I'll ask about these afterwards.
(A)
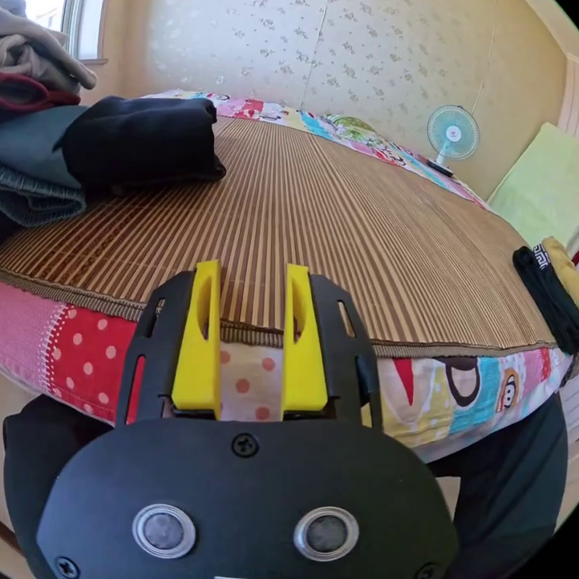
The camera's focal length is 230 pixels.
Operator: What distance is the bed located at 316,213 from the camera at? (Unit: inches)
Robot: 13.6 inches
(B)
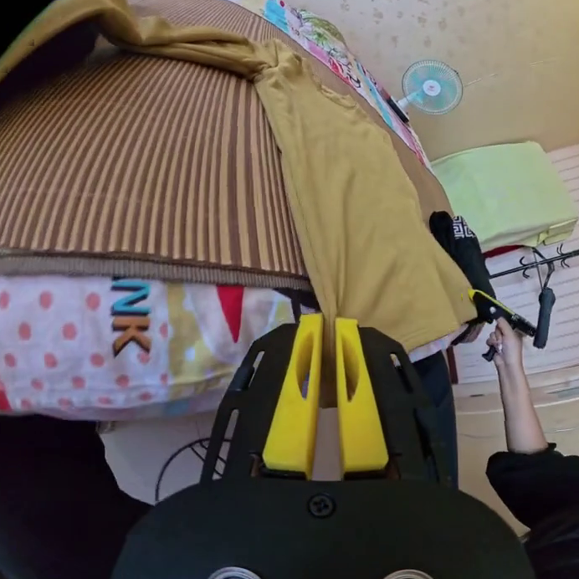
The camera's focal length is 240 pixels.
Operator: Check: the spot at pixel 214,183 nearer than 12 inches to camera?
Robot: yes
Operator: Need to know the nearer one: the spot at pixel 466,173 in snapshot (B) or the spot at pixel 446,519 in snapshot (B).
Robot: the spot at pixel 446,519 in snapshot (B)
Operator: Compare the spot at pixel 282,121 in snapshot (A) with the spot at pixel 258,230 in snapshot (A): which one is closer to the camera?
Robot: the spot at pixel 258,230 in snapshot (A)
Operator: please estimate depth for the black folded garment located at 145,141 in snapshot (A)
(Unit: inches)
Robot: 7.8 inches
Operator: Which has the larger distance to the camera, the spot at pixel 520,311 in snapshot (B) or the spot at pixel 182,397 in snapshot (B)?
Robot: the spot at pixel 520,311 in snapshot (B)
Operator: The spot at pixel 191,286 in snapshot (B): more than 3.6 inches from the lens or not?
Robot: yes
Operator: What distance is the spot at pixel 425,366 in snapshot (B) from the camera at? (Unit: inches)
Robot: 19.1 inches
